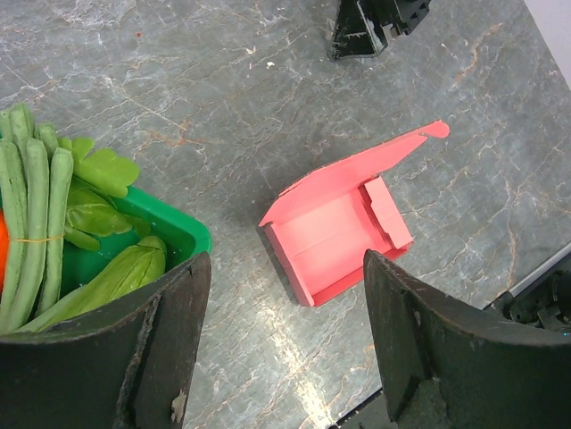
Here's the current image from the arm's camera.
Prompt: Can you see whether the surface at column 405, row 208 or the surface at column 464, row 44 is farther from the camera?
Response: surface at column 464, row 44

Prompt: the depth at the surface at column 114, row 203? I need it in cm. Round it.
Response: 25

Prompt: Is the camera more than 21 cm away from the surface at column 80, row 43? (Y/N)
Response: Y.

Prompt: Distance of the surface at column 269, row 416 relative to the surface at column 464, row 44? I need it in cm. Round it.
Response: 54

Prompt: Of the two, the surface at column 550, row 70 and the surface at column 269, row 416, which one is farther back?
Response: surface at column 550, row 70

